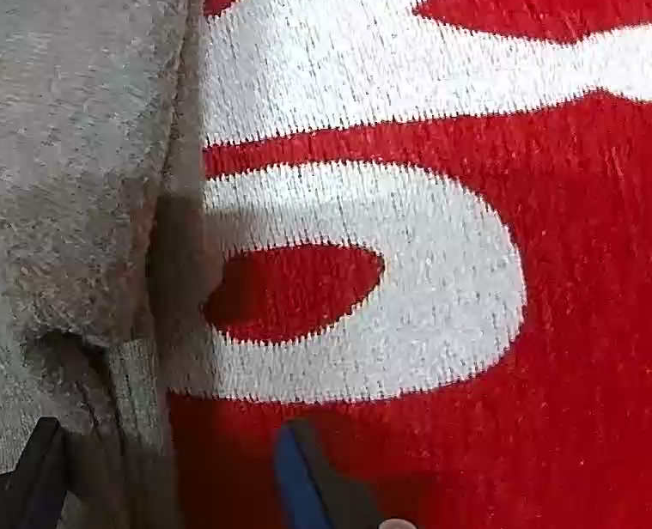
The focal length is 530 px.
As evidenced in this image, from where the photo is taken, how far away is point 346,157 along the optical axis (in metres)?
0.11

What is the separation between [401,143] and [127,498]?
3.74 inches

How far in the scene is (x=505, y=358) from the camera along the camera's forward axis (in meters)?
0.11

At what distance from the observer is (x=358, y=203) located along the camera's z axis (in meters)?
0.11

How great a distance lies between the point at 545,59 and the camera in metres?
0.10

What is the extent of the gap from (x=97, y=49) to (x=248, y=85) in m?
0.03

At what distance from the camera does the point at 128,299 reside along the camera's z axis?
0.10 metres

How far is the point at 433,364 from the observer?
4.51 inches

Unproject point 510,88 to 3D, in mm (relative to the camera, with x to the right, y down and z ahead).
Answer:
(42, -37, 107)

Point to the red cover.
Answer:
(615, 402)

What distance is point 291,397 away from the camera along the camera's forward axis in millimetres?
118

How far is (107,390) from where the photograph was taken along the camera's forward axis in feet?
0.33

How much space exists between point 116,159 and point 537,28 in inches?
3.82

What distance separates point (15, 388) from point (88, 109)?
0.06m

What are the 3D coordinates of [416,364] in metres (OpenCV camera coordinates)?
(0.020, 0.021, 0.115)
